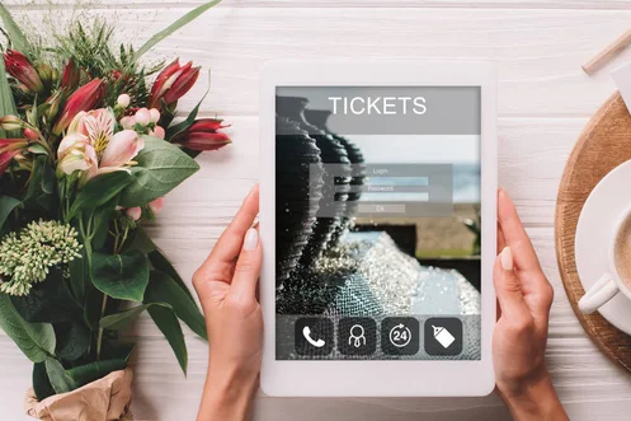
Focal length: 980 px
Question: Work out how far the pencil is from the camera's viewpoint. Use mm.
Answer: 759

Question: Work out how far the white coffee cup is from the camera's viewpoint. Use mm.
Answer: 681

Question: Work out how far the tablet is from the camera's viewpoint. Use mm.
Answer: 713

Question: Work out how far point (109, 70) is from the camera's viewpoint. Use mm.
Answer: 708

